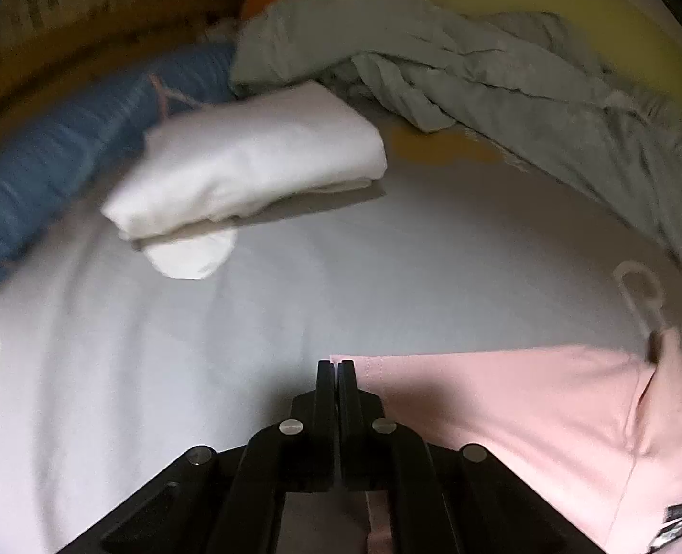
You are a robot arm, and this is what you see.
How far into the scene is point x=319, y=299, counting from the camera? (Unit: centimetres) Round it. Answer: 14
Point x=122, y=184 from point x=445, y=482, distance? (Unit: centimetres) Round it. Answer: 23
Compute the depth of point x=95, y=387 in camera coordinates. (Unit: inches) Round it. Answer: 4
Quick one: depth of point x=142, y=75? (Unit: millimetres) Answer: 235
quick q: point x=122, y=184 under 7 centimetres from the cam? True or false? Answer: False
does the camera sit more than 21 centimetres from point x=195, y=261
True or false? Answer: False
